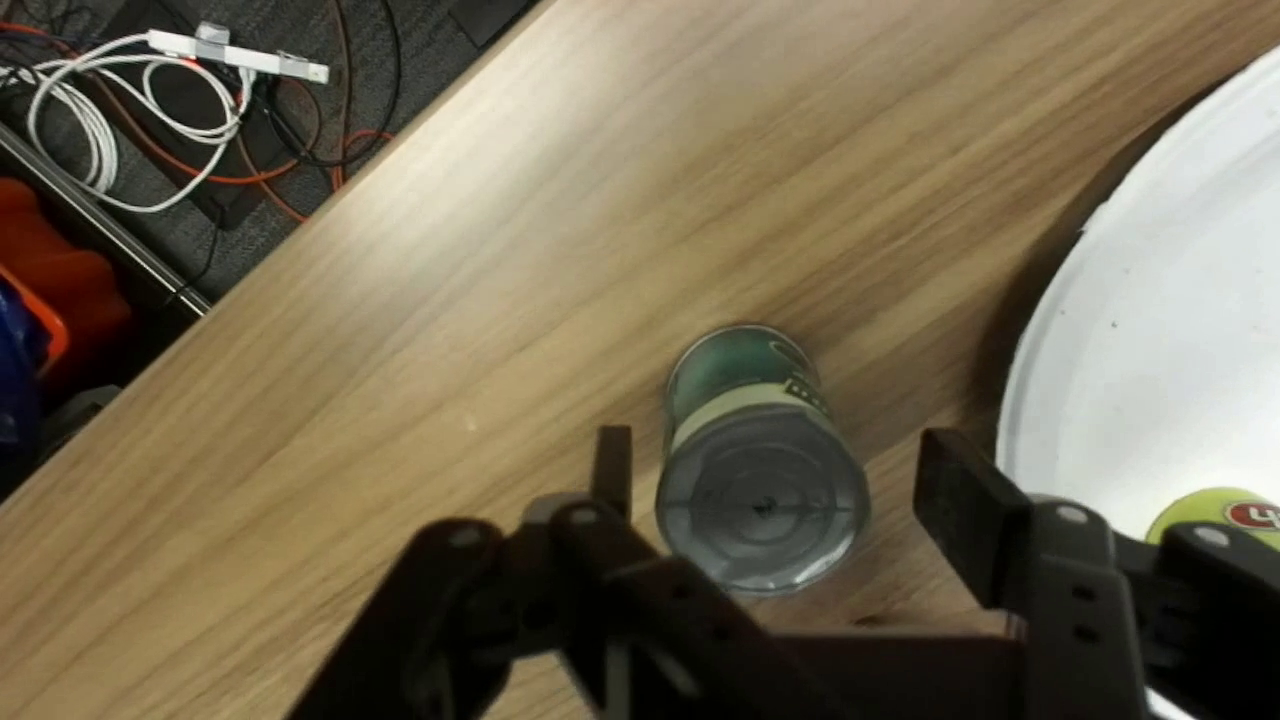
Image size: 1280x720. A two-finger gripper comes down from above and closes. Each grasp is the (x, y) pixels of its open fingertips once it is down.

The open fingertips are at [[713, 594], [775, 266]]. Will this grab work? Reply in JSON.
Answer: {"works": true}

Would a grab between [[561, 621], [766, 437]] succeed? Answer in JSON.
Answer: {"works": false, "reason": "finger_hits_object"}

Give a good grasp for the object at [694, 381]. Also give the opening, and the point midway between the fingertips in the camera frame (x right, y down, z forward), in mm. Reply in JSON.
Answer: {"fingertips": [[620, 465], [888, 417]], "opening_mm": 66, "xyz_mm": [27, 19, 181]}

